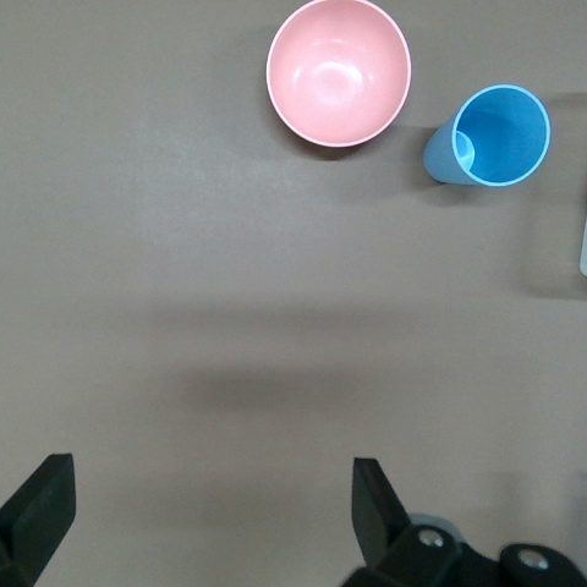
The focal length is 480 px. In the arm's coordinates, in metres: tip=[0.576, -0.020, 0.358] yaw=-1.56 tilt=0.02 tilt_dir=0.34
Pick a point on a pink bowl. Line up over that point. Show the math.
Pink bowl: pixel (339, 64)
Going straight down, the gripper lands at: (237, 317)
Gap right in the picture ≈ 0.106 m
Gap up in the picture ≈ 0.257 m
Picture right, in the arm's axes = (cos(yaw), sin(yaw)) = (cos(-1.56), sin(-1.56)) = (0.011, -1.000)
Picture up, in the arm's axes = (-sin(yaw), cos(yaw)) = (1.000, 0.011)
Move = gap right · picture right + gap up · picture up = 0.106 · (0.011, -1.000) + 0.257 · (1.000, 0.011) = (0.258, -0.103) m
Goal = tip + move = (0.576, -0.020) + (0.258, -0.103) = (0.834, -0.123) m
Distance to move = √(0.258² + (-0.103)²) = 0.278 m
Lined up already (within 0.02 m)? 0.278 ≥ 0.02, so no
